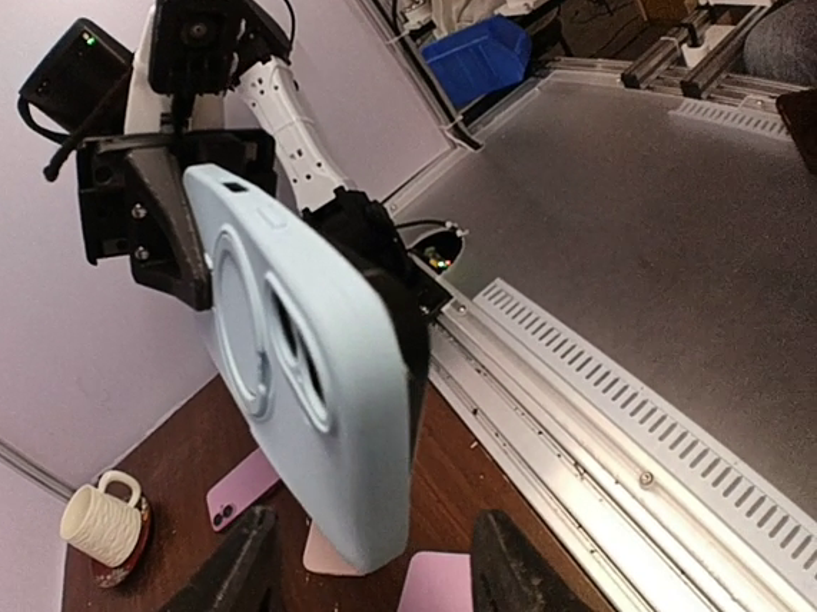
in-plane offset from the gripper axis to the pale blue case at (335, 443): 1 cm to the left; 3 cm up
